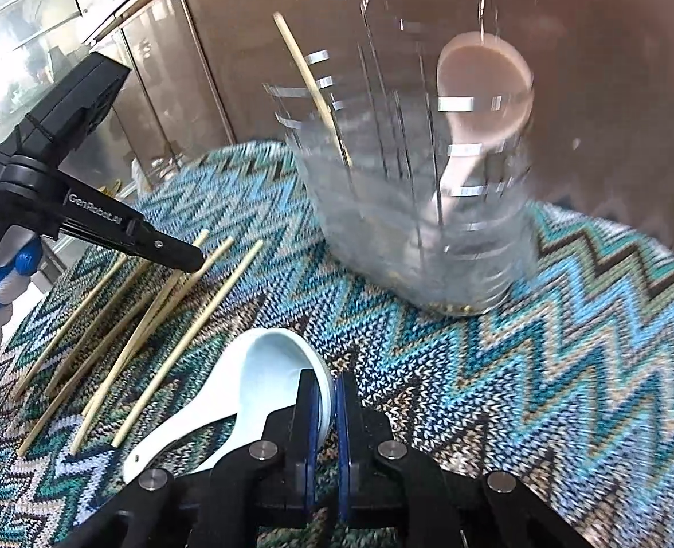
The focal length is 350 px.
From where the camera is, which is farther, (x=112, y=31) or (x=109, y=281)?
(x=112, y=31)

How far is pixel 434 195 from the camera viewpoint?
0.458 ft

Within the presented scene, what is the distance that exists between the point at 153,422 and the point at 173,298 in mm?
102

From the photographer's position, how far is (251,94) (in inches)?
16.00

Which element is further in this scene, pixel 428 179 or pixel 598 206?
pixel 598 206

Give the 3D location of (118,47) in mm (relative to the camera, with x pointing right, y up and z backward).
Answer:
(-436, 467, -505)

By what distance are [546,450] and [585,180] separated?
0.21m

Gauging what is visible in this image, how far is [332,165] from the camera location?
6.97 inches

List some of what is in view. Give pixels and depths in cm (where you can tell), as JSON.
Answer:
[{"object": "pale blue ceramic spoon", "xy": [263, 369]}, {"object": "pink spoon", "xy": [481, 95], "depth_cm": 12.4}, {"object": "wire utensil holder", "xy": [410, 196]}, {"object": "white spoon", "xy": [187, 418], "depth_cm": 18.0}]

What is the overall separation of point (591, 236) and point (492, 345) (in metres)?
0.13

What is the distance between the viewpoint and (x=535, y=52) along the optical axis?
18.6 centimetres

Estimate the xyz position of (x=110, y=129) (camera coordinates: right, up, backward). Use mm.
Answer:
(-749, 495, -934)

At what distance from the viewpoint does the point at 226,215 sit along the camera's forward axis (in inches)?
13.10

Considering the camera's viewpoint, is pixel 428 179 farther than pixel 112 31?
No

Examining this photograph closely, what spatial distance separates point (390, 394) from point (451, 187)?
0.11m

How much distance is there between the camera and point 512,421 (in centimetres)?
14.8

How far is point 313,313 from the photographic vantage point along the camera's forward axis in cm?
22.5

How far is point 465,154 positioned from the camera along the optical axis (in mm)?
121
